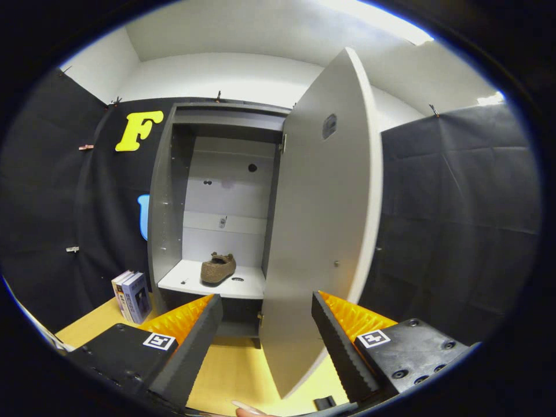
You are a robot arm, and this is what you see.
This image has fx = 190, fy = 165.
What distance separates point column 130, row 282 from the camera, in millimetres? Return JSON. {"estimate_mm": 508}
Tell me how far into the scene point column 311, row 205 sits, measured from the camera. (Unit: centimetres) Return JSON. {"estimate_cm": 29.2}
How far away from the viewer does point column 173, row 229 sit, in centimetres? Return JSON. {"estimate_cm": 61.2}
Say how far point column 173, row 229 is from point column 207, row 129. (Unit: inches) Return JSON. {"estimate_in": 16.7}
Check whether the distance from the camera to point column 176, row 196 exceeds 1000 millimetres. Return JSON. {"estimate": false}
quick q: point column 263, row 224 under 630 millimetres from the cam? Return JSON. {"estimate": false}
